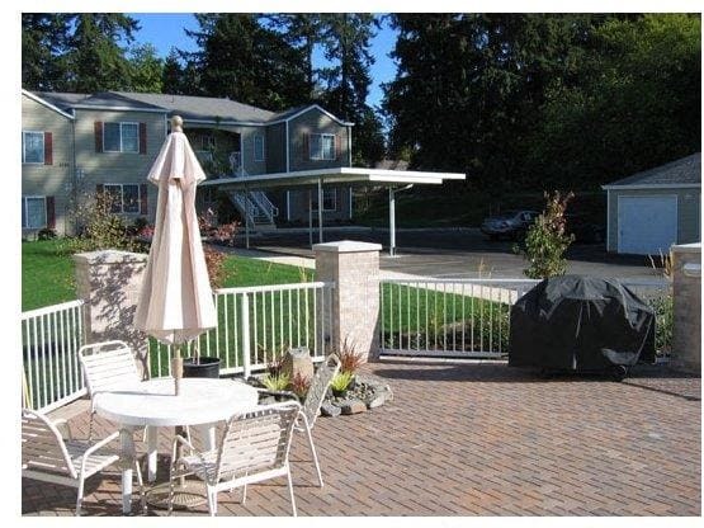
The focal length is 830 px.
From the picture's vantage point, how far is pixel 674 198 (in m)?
27.1

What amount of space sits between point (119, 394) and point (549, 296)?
5100 millimetres

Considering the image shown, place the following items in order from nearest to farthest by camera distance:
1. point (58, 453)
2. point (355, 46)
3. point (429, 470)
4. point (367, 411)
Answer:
point (58, 453) < point (429, 470) < point (367, 411) < point (355, 46)

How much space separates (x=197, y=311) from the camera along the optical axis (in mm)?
5788

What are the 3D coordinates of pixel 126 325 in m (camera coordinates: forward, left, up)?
(8.37, 2.26, -0.62)

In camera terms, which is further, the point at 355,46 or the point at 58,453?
the point at 355,46

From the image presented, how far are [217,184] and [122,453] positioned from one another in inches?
1209

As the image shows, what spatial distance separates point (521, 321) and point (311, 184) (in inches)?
879

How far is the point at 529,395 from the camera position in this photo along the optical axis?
8584 millimetres

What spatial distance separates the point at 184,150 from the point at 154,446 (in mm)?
2066

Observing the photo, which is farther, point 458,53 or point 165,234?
point 458,53

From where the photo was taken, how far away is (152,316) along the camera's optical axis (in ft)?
19.0

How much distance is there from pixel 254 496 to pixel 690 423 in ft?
13.4

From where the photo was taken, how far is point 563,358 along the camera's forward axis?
9.10 m

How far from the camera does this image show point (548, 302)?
918cm

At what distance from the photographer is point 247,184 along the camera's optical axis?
107 ft

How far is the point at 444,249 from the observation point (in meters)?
29.5

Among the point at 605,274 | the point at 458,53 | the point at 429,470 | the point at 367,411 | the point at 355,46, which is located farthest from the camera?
the point at 355,46

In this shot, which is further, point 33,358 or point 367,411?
point 33,358

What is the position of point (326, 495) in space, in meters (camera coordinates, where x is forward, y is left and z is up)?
(5.62, 0.17, -1.56)

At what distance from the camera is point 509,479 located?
591cm

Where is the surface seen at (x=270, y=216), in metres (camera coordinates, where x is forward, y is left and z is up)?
(39.82, 3.87, 2.27)

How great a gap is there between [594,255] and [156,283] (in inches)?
928
